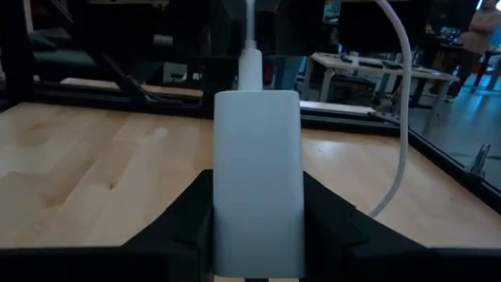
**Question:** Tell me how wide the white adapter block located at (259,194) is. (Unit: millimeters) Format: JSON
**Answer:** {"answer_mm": 23}

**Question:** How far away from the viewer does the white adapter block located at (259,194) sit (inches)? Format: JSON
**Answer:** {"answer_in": 3.2}

